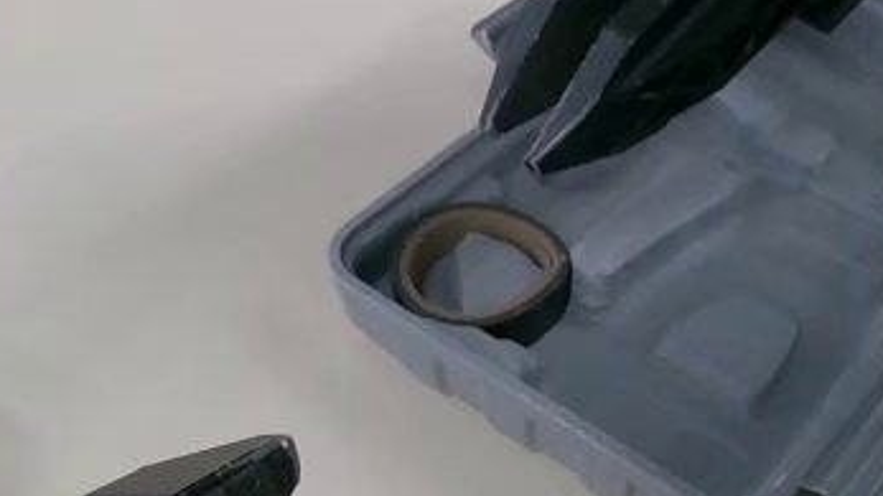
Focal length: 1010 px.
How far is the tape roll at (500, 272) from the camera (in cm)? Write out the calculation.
Physical size ~ 4.4 cm
Edges: (398, 244), (572, 292)
Apparent size = sqrt((572 - 398)**2 + (292 - 244)**2) = 180 px
Depth = focal length * physical size / apparent size = 1010 * 4.4 / 180 = 24.7 cm
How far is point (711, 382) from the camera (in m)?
0.228
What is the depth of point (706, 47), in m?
0.203
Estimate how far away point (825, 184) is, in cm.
27.2
